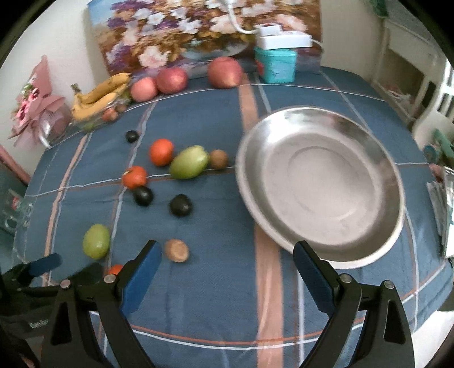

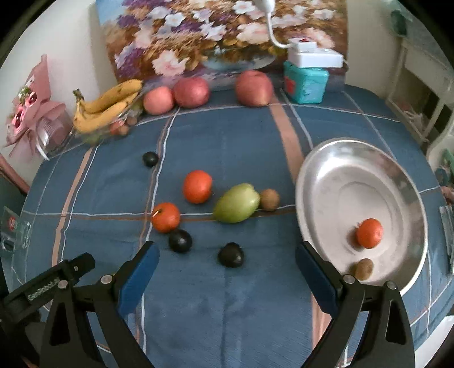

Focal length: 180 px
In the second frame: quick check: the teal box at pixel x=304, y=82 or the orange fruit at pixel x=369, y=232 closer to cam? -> the orange fruit
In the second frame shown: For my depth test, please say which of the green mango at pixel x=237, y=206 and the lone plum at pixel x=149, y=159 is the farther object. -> the lone plum
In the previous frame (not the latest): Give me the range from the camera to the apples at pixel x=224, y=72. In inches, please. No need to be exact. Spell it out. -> eleven inches
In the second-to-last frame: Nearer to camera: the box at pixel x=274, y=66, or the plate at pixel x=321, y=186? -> the plate
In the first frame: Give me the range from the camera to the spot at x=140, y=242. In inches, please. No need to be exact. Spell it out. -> eight inches
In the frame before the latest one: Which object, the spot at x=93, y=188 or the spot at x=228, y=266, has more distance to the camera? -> the spot at x=93, y=188
